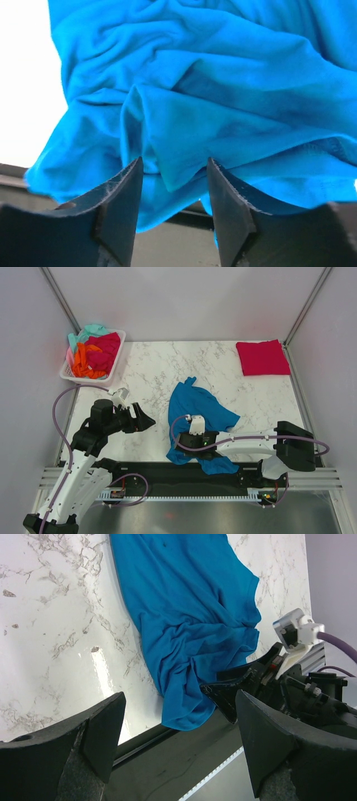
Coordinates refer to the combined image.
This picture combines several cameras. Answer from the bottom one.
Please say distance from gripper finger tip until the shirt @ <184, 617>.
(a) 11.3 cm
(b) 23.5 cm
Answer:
(b) 23.5 cm
